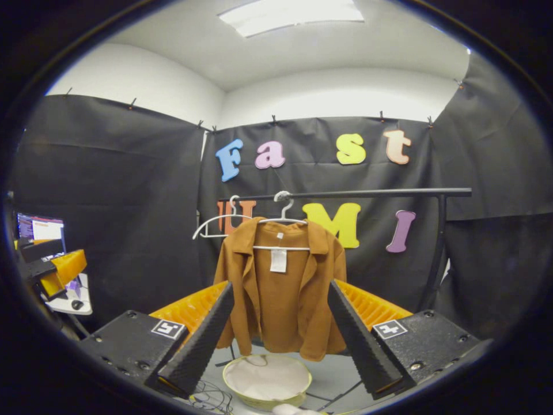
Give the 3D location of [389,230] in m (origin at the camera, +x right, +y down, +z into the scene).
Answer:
(0.686, 0.158, 0.964)

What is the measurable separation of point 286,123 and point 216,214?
969 millimetres

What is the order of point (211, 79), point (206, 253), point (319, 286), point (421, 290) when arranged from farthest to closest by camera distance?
point (211, 79) → point (206, 253) → point (421, 290) → point (319, 286)

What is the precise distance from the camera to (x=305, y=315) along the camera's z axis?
0.561m

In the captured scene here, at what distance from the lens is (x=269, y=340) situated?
0.565 metres

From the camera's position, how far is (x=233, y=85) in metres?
2.102

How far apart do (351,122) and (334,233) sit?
0.923 meters

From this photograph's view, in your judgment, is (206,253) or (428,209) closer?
(428,209)

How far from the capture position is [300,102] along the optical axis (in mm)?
1721

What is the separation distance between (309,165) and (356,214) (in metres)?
0.484

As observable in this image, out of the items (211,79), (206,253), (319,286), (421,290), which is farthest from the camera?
(211,79)

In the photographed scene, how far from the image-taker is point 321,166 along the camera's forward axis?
3.836ft

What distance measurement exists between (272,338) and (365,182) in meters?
1.097

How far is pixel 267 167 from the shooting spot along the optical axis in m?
1.283

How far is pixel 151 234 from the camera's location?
1.038 meters

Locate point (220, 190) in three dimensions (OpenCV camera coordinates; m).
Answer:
(-0.434, -0.150, 1.371)

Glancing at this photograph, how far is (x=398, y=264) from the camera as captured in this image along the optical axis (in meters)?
0.922

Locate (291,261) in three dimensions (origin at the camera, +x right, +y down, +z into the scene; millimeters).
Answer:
(48, 195, 562)

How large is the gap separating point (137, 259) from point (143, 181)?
598mm

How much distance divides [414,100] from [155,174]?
2551 millimetres

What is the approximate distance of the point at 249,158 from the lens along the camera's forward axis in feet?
4.400

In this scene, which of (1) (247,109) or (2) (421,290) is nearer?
(2) (421,290)

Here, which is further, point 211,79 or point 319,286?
point 211,79
